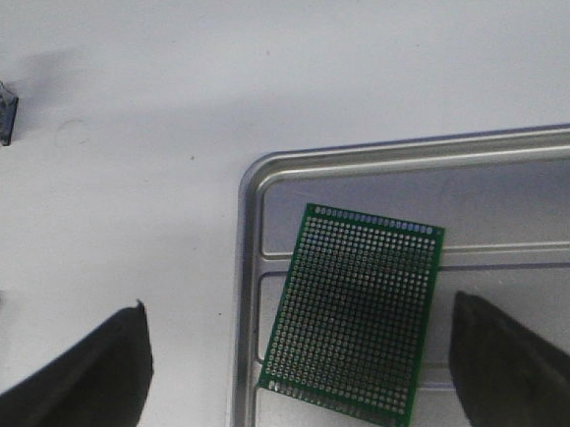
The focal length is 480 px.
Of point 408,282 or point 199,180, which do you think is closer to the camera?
point 408,282

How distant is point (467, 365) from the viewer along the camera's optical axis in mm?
107

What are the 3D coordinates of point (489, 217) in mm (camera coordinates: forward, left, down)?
(200, -84, 2)

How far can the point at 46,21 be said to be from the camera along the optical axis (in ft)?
1.014

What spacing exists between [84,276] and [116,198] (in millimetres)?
42

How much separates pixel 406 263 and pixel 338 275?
0.029 metres

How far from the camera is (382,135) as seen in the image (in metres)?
0.226

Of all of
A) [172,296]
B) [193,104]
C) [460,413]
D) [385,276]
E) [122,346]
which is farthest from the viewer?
[193,104]

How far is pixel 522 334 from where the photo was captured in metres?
0.092

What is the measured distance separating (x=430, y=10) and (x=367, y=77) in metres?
0.048

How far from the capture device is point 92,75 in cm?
28.4

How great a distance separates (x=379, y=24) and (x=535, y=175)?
10.9 centimetres

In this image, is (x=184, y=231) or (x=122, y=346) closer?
(x=122, y=346)

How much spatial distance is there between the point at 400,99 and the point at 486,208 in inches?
2.62

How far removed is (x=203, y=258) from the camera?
0.748 feet

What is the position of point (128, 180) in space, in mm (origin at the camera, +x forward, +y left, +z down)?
(253, 81, -17)

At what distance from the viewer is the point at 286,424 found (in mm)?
193

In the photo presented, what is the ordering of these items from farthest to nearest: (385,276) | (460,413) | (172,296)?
(172,296) → (385,276) → (460,413)

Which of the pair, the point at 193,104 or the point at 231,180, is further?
the point at 193,104

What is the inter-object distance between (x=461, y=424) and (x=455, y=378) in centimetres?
7.9

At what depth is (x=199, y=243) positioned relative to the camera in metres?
0.231

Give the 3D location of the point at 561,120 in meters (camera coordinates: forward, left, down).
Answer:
(0.208, -0.119, -0.040)

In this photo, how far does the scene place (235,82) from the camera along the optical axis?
257 mm
